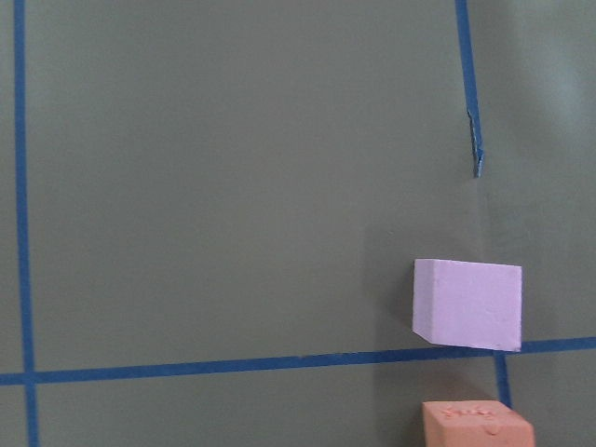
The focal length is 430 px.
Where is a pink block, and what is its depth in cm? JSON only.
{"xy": [467, 302], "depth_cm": 30.5}
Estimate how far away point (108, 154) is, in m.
0.379
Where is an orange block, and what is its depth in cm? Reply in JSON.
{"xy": [468, 423], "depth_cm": 31.1}
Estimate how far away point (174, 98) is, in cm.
38.2
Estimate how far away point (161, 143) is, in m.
0.379
